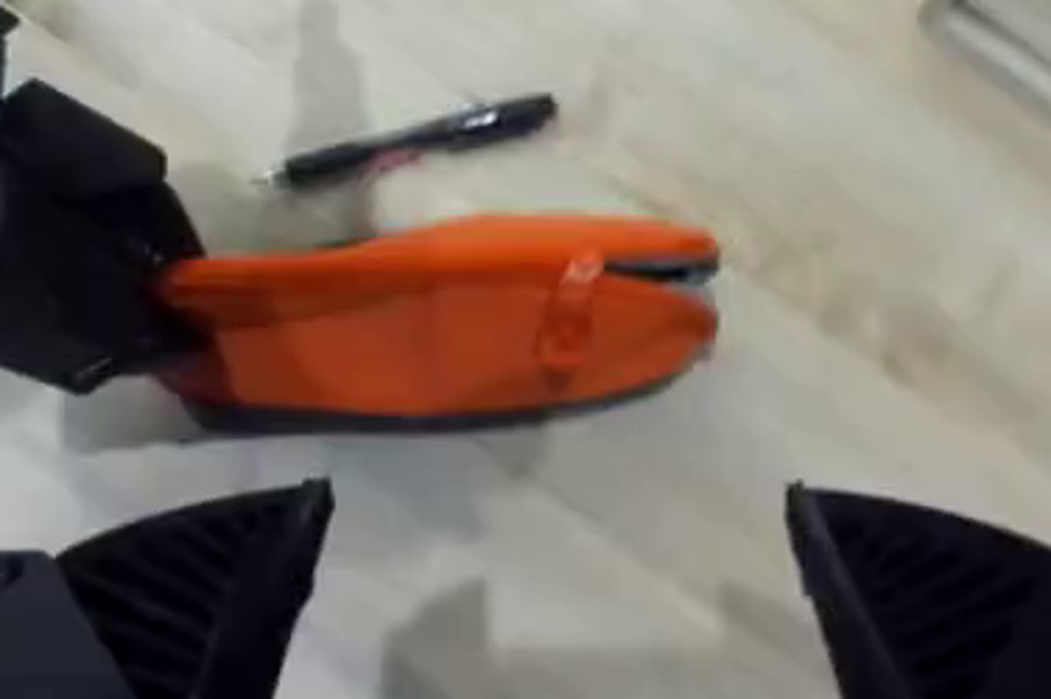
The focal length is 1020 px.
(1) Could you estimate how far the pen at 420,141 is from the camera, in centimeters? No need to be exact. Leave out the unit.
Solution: 47
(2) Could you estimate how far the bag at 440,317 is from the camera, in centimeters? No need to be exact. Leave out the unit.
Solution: 38
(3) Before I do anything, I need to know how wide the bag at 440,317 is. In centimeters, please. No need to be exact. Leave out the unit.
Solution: 8
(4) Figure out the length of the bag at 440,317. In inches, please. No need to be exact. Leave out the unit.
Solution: 8
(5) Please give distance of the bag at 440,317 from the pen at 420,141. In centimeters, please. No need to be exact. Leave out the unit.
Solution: 13
